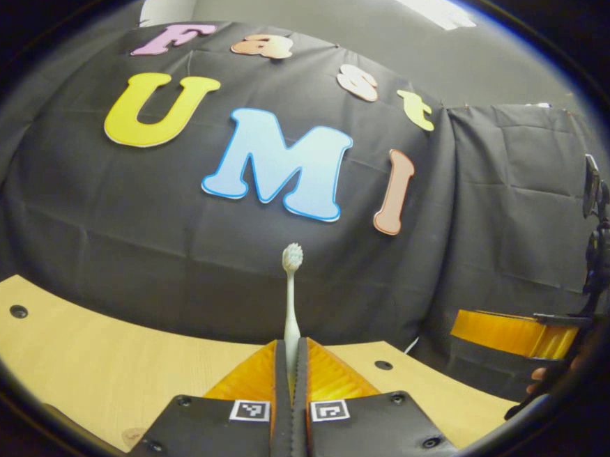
The estimated depth of pixel column 196, row 236 from the camera is 576 millimetres.
Between pixel column 147, row 297 and pixel column 232, row 81, the one more in the foreground is pixel column 147, row 297.
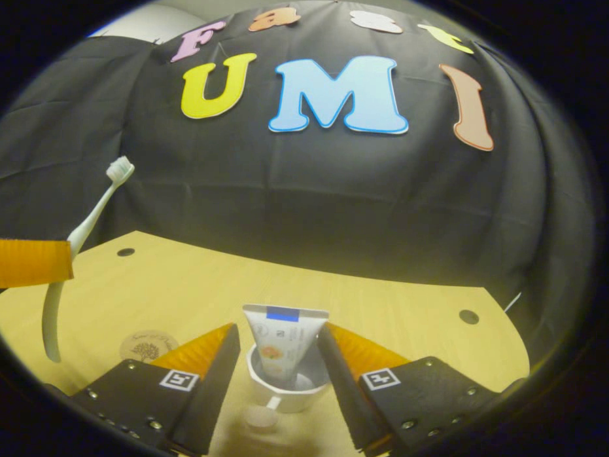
The estimated depth of pixel column 122, row 292 from the camera is 249 millimetres.
Between pixel column 366, row 114 and pixel column 434, row 325, the one more in the foreground is pixel column 434, row 325.
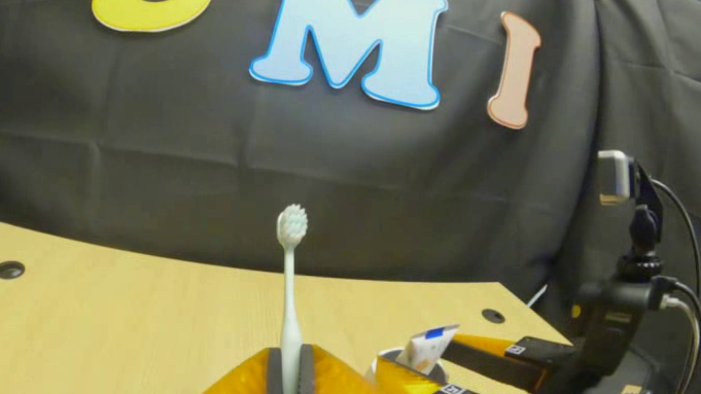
The estimated depth of pixel column 240, row 286 from the camera is 564 millimetres.
Between pixel column 64, row 292 and pixel column 245, row 260, the one more in the foreground is pixel column 64, row 292.
